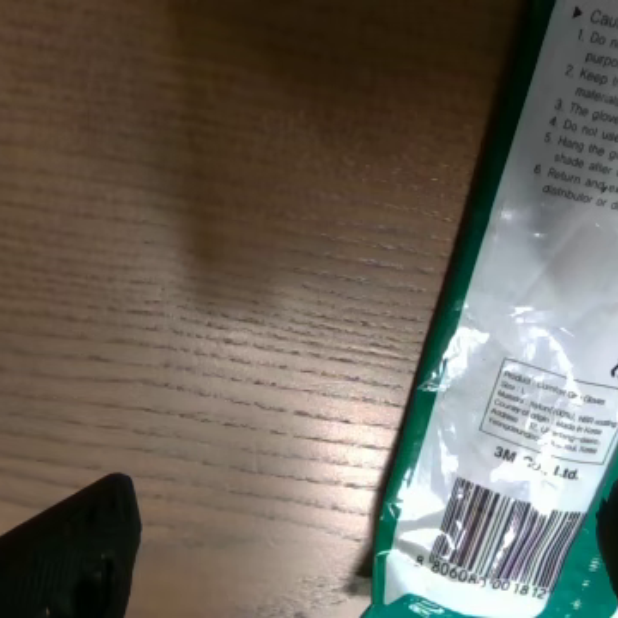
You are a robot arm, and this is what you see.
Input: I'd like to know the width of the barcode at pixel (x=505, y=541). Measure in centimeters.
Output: Something like 3.5 centimeters.
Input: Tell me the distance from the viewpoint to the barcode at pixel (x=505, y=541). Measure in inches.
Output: I'd estimate 6.0 inches.
